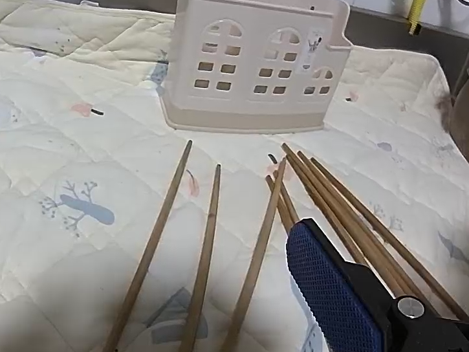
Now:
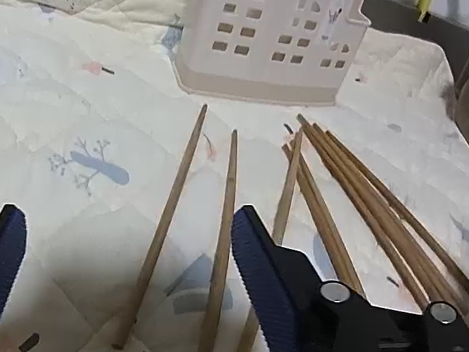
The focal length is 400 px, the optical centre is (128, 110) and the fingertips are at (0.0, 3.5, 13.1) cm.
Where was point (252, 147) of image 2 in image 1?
[235, 179]
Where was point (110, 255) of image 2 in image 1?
[94, 291]
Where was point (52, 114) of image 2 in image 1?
[43, 159]
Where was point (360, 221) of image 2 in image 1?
[341, 247]
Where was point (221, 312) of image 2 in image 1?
[195, 341]
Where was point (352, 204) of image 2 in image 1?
[333, 230]
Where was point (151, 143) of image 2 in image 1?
[136, 182]
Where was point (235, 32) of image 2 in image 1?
[216, 70]
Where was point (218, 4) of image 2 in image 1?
[197, 44]
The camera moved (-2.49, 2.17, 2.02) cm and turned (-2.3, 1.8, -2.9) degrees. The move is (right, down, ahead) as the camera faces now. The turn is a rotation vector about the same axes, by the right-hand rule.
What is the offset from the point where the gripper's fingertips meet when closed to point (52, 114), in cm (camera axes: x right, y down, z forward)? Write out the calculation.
Match in image 1: (43, 159)
Lens distortion: small
Corrected for the turn = (43, 159) rotated by (2.3, -1.8, 2.9) degrees = (28, 138)
Shift in x = 28 - 52 = -24 px
Pixels from centre = 28 - 128 = -100 px
Depth = (focal length · move right - pixels from centre · move ahead) / shift = (400 · (-2.49) - (-100) · 2.02) / (-24) = (-996 - (-202)) / (-24) = -794 / (-24) = 33.1 cm
Right of the camera = (x - centre x) · depth / focal length = (52 - 128) · 33.1 / 400 = -6.3 cm
Down from the camera = (y - centre y) · depth / focal length = (114 - 110) · 33.1 / 400 = 0.3 cm
Offset = (right, down, depth) - fingertips = (-6.3, 0.3, 33.1) - (0.0, 3.5, 13.1) = (-6.3, -3.2, 20.0) cm
Between the fingers? no
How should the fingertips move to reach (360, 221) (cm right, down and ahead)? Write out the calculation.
Match in image 1: (341, 247)
Lens distortion: too large to triangulate
Estimated depth ≈ 27.3 cm
Right of the camera ≈ 18.7 cm
Down from the camera ≈ 8.9 cm
Offset = (right, down, depth) - fingertips = (18.7, 8.9, 27.3) - (0.0, 3.5, 13.1) = (18.7, 5.4, 14.2) cm
Between the fingers? no
